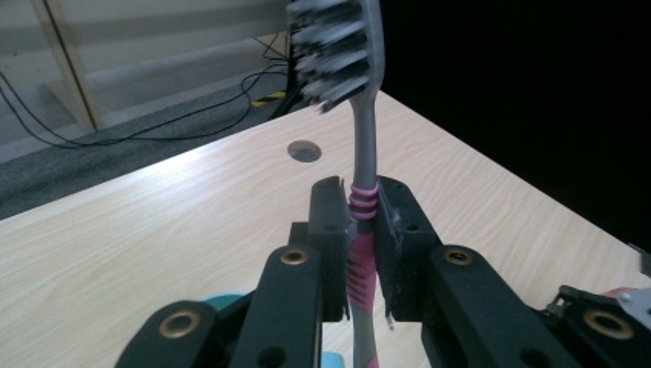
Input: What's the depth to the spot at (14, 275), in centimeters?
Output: roughly 29.6 cm
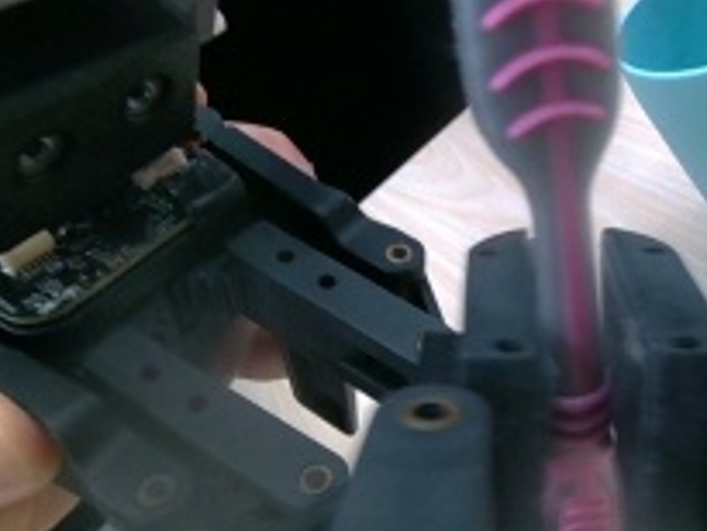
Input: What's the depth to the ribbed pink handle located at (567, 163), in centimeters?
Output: roughly 7.7 cm
